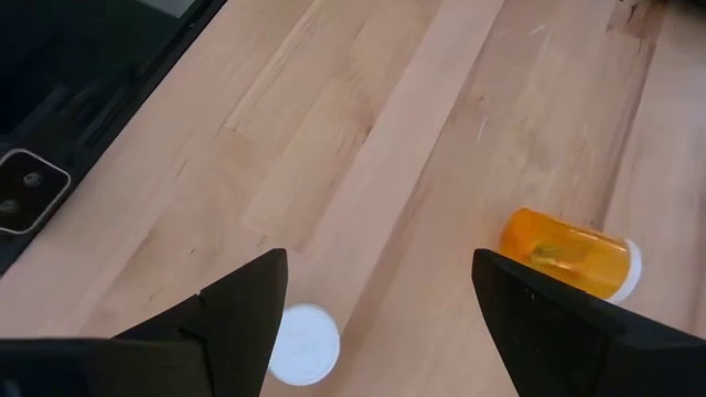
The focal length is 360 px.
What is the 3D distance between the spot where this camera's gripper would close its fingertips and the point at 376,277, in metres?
0.128

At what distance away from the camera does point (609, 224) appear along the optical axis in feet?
0.861

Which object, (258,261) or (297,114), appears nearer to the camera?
(258,261)

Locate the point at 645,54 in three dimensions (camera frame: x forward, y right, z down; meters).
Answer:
(0.311, 0.258, -0.127)

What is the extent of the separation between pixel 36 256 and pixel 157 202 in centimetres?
7.3

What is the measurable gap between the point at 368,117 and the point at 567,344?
0.218 meters

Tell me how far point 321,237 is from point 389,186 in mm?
60

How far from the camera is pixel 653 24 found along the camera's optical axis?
1.053 ft

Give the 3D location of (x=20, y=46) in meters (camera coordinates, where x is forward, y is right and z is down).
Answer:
(0.248, -0.230, -0.106)

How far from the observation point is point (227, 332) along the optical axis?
0.067m

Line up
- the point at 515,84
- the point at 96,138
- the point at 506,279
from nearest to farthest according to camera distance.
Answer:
1. the point at 506,279
2. the point at 96,138
3. the point at 515,84

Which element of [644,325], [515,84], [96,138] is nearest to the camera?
[644,325]

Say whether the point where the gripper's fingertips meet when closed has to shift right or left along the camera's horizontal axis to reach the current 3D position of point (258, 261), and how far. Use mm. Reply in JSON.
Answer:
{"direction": "left", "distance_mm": 35}

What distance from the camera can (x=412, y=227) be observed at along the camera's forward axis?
0.805 feet

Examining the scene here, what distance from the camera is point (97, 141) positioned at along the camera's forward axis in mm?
235

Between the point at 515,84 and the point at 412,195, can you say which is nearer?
the point at 412,195

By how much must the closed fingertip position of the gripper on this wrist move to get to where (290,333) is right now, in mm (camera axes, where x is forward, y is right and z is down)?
(44, -37, 39)

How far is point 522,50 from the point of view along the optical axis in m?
0.298

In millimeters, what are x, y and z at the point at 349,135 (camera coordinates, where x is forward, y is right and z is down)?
(259, -2, -47)

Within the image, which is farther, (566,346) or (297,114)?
(297,114)

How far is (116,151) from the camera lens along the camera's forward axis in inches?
9.31

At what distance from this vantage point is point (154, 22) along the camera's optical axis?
0.266 meters

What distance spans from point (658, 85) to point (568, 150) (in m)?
0.114

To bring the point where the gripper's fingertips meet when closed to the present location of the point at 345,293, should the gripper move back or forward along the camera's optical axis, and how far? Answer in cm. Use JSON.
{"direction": "forward", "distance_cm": 11.9}

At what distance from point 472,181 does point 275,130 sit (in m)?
0.146

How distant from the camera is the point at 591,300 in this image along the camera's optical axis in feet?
0.235
